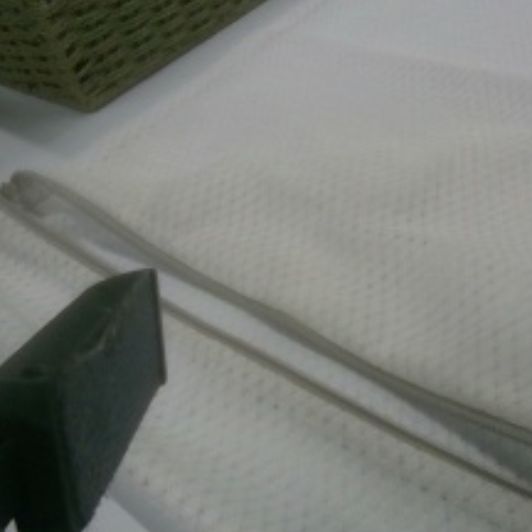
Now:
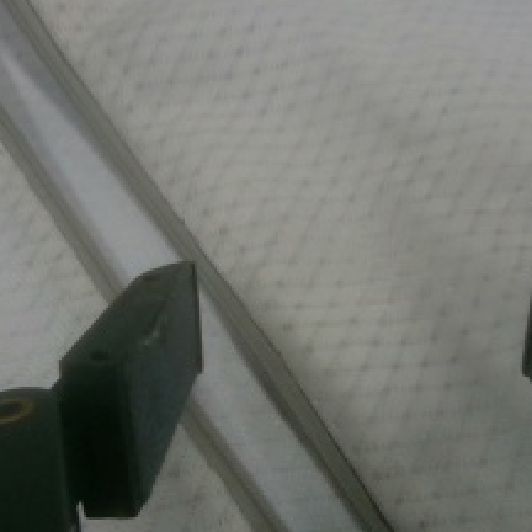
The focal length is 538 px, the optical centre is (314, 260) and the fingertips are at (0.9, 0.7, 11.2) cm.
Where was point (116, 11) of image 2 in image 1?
[149, 197]
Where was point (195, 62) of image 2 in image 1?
[199, 207]
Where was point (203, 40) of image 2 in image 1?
[200, 196]
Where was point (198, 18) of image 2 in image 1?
[193, 187]
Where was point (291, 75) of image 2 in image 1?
[251, 197]
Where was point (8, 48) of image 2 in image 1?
[89, 240]
